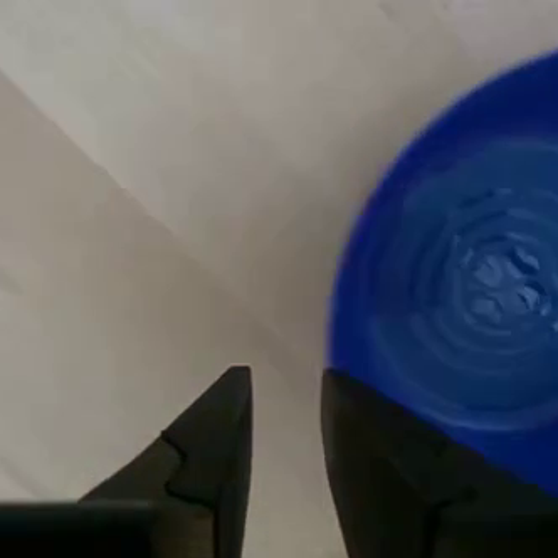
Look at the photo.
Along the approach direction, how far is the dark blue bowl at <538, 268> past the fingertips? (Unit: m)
0.057 m.

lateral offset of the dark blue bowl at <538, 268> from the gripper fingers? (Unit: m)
Right 0.077 m.

